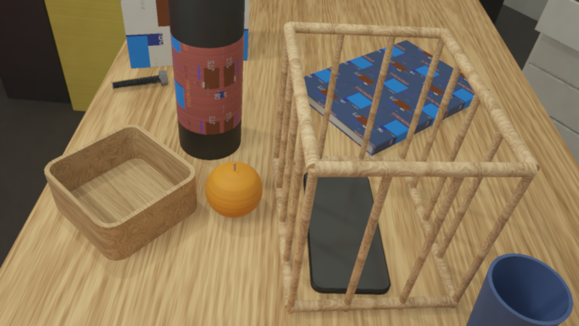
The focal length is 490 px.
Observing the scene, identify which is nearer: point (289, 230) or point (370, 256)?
point (289, 230)

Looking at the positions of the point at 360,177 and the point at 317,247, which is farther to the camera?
the point at 360,177

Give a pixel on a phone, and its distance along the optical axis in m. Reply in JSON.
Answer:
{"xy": [344, 237], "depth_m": 0.501}

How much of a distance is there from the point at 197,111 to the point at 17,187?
1.24m

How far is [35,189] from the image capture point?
1514mm

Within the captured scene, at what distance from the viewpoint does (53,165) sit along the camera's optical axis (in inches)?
19.09

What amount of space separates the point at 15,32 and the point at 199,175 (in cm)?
142.9

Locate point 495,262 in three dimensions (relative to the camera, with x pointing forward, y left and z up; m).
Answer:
(0.398, -0.169, -0.082)

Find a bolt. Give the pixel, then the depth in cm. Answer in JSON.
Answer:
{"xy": [143, 81], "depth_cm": 66.5}

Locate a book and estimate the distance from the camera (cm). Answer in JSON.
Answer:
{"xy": [393, 96], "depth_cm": 68.9}

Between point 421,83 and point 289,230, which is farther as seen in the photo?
point 421,83

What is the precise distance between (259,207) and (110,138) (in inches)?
6.97

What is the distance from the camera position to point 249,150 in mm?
598

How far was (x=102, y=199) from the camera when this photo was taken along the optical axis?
0.52 meters

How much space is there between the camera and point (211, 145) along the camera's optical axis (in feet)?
1.85

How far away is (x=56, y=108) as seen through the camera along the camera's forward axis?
71.31 inches

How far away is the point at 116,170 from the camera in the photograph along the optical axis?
54.9 centimetres

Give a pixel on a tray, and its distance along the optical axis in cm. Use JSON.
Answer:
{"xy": [121, 189], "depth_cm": 52.9}

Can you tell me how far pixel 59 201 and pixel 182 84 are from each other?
6.74 inches

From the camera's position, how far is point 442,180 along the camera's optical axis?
481 millimetres

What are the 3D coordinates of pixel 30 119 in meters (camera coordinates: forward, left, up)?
(1.753, 0.937, 0.157)
